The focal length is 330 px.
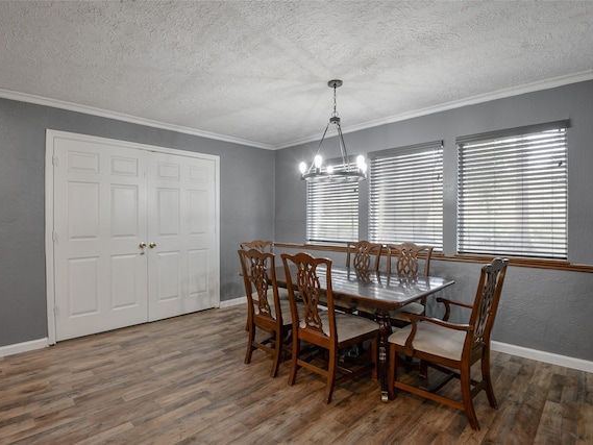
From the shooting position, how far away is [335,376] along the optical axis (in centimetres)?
237

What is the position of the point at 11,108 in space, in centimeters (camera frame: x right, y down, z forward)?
(-278, -111, 318)

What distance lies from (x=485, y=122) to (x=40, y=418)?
4485mm

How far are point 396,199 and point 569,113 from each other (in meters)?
1.78

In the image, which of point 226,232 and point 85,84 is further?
point 226,232

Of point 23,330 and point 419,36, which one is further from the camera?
point 23,330

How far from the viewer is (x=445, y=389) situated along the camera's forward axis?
8.23 ft

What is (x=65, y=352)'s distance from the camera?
3.23 meters

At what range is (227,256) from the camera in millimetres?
4957

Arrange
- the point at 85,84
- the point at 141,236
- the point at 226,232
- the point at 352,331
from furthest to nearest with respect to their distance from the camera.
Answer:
the point at 226,232, the point at 141,236, the point at 85,84, the point at 352,331

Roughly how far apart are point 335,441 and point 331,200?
3.30 metres

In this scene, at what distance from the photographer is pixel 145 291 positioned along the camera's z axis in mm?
4103

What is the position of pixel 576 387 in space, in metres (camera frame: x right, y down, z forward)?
(2.17, 1.27, 2.56)

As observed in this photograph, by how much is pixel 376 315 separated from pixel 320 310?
0.48m

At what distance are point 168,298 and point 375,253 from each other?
108 inches

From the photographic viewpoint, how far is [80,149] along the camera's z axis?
3.60m

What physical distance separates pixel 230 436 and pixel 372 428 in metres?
0.88

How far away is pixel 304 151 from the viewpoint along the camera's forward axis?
511cm

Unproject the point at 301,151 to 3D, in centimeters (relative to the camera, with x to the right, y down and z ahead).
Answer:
(8, -112, 516)

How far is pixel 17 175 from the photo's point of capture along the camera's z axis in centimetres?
322

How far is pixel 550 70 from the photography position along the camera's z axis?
9.15 ft

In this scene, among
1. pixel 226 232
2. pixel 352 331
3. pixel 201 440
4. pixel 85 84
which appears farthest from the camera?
pixel 226 232

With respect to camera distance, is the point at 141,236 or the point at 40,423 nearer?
the point at 40,423
